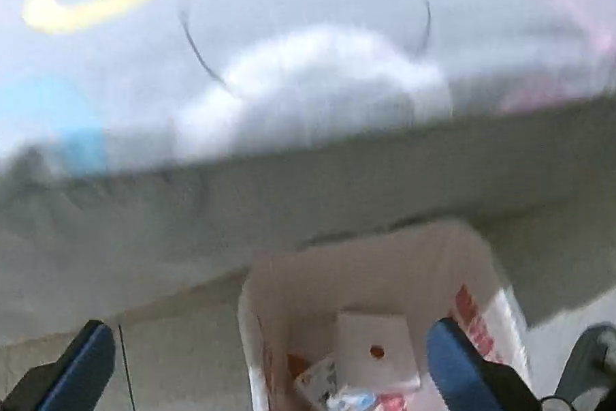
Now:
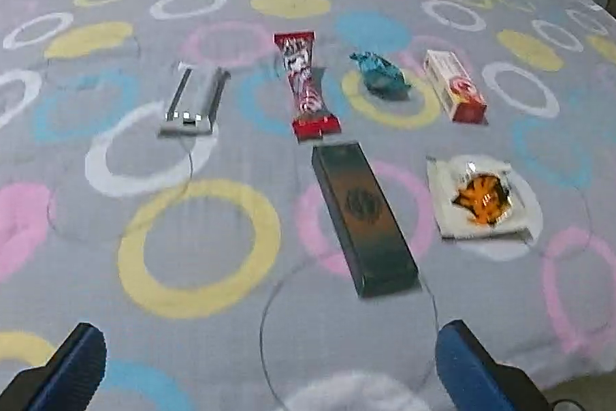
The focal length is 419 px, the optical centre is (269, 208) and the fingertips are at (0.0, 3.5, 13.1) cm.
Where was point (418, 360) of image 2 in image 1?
[407, 17]
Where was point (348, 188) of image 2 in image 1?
out of view
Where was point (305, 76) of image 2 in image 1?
out of view
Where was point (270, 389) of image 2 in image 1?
[200, 61]
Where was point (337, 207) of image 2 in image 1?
out of view
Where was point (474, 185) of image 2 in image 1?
out of view
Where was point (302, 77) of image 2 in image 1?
out of view
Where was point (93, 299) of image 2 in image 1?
out of view
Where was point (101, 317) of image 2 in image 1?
[2, 61]
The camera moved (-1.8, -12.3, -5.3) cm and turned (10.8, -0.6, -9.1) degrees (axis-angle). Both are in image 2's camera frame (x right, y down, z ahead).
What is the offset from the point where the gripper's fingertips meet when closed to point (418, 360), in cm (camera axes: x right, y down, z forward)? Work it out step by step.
Same point in image 1: (407, 17)
Lens distortion: too large to triangulate
Estimated depth ≈ 21.6 cm
Right of the camera ≈ 8.5 cm
Down from the camera ≈ 8.6 cm
Offset = (right, down, depth) - fingertips = (8.5, 8.6, 21.6) - (0.0, 3.5, 13.1) = (8.5, 5.1, 8.5) cm
If I closed now, would that point be between the fingertips? no
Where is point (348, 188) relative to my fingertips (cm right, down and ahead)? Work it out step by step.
Same point in image 1: out of view, so can't triangulate
Estimated depth ≈ 27.1 cm
Right of the camera = (x - centre x) * depth / focal length = (348 - 269) * 27.1 / 419 = 5.1 cm
Down from the camera = (y - centre y) * depth / focal length = (188 - 208) * 27.1 / 419 = -1.3 cm
Offset = (right, down, depth) - fingertips = (5.1, -1.3, 27.1) - (0.0, 3.5, 13.1) = (5.1, -4.8, 14.0) cm
If I closed now, would that point be between the fingertips? no
